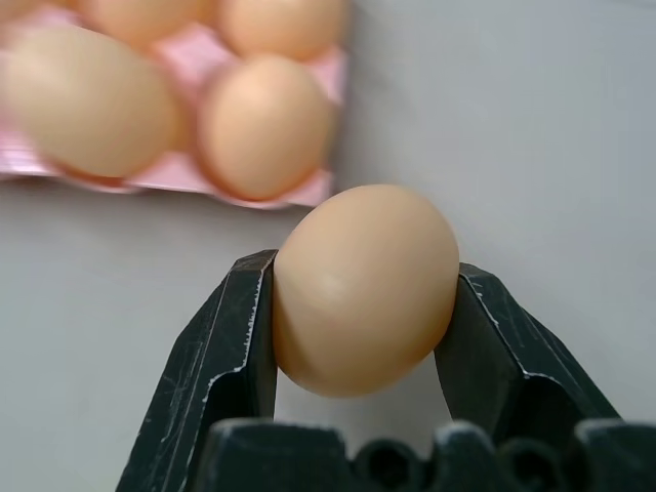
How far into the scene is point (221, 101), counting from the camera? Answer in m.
0.125 m
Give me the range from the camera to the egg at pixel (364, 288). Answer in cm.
7.2 cm
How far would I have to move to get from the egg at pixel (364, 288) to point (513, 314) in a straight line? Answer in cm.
2.6 cm
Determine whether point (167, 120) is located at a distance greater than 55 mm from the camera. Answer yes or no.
Yes
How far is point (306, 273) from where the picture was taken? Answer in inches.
3.0 in
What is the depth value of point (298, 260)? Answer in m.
0.078 m
